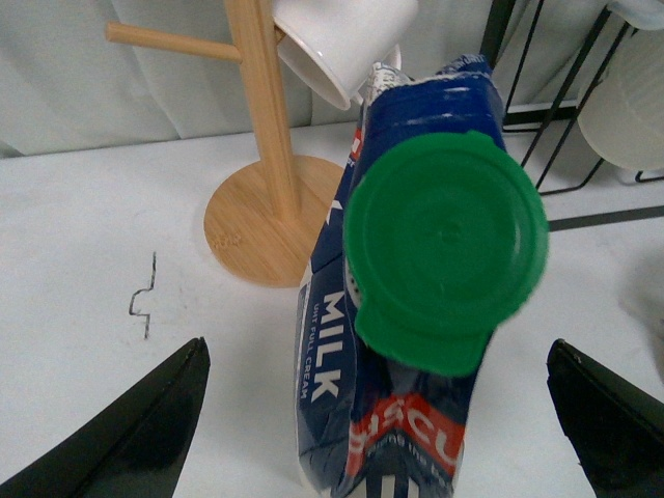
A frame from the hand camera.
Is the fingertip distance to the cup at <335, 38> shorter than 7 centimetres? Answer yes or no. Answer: no
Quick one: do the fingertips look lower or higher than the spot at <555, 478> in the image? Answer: higher
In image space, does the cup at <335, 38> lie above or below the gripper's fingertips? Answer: above
